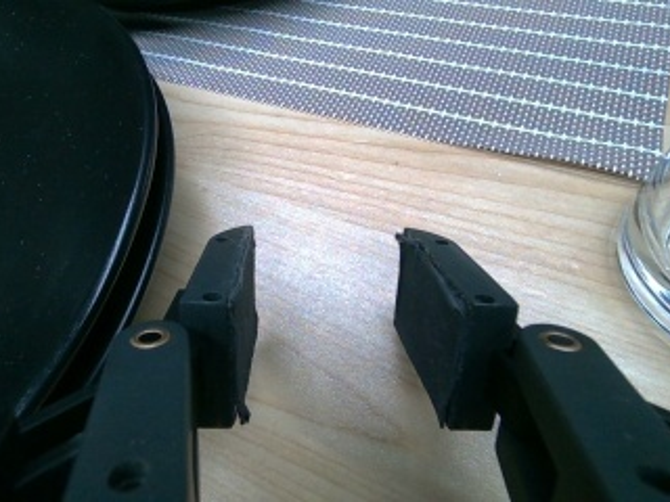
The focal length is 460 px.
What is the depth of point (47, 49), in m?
0.14
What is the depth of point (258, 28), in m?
0.19
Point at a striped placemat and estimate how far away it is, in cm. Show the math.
Position in the image: (520, 78)
Endpoints: (206, 88), (666, 88)
Size in the image = 666 - 206 = 460 px
True size ≈ 15.3 cm
Distance = focal length × true size / size in the image = 460 × 15.3 / 460 = 15.3 cm
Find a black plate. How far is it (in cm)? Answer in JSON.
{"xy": [9, 180], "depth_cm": 13.4}
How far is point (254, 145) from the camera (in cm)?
15.3
